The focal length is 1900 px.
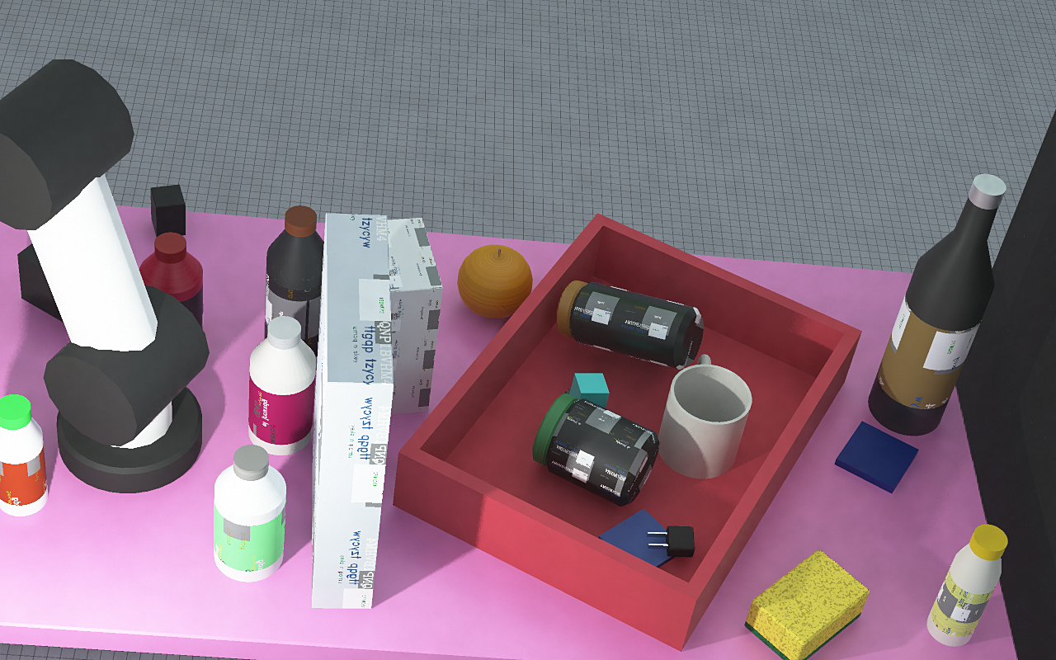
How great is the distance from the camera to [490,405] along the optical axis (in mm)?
1867

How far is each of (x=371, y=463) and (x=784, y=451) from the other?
433 mm

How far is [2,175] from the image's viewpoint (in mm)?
1536

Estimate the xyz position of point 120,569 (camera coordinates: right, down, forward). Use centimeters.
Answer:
(-36.0, 21.2, 167.9)

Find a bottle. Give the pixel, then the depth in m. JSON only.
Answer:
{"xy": [21, 459], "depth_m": 1.654}

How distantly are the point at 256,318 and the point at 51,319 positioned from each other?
20.1 centimetres

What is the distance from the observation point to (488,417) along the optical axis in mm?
1856

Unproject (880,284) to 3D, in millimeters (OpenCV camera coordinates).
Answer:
(384, -50, 2067)

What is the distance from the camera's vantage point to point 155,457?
5.671 ft

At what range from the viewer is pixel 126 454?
1727mm

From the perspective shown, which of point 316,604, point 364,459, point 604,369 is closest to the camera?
point 364,459

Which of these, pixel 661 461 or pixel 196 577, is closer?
pixel 196 577

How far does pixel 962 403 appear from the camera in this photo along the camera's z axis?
216.3cm

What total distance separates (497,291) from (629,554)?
36.1cm

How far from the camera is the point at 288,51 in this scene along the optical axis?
128.75 inches

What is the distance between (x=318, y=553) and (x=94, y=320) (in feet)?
0.914

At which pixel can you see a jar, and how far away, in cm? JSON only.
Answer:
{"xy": [596, 449], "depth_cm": 175.2}

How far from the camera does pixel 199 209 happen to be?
9.716 ft
